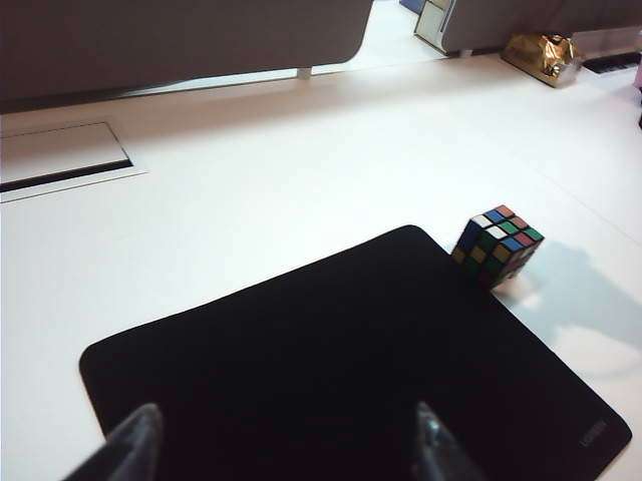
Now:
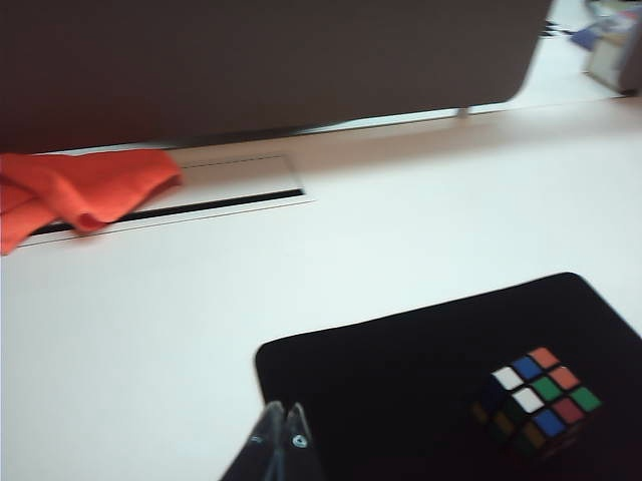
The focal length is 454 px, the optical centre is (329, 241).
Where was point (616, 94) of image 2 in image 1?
[441, 56]
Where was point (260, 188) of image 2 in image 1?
[77, 162]
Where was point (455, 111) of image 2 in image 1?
[296, 72]
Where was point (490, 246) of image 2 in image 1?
[337, 207]
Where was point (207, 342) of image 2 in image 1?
[19, 351]
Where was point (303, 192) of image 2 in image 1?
[131, 164]
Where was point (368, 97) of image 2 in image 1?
[200, 54]
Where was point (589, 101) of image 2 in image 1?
[418, 62]
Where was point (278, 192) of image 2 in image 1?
[101, 165]
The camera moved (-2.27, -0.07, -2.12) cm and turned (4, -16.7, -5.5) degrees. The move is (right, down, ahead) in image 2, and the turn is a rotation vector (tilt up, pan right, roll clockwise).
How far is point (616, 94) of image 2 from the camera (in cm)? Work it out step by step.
In image 1: (441, 56)
Lens distortion: small
Corrected for the turn = (441, 56) rotated by (-4, 16.7, 5.5) degrees = (610, 90)
Parallax in x = 610 − 616 = -6 px, too small to triangulate
Depth by eye ≈ 86.8 cm
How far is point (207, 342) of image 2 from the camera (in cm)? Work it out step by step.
In image 1: (19, 351)
Lens distortion: small
Corrected for the turn = (19, 351) rotated by (-4, 16.7, 5.5) degrees = (173, 347)
Parallax in x = 173 − 207 = -34 px
Pixels from centre = 173 − 329 = -156 px
Depth = (focal length × move right − pixels from centre × move ahead) / parallax = (454 × (-2.27) − (-156) × (-2.12)) / (-34) = (-1030.58 − 330.72) / (-34) = -1361.3 / (-34) = 40.0 cm
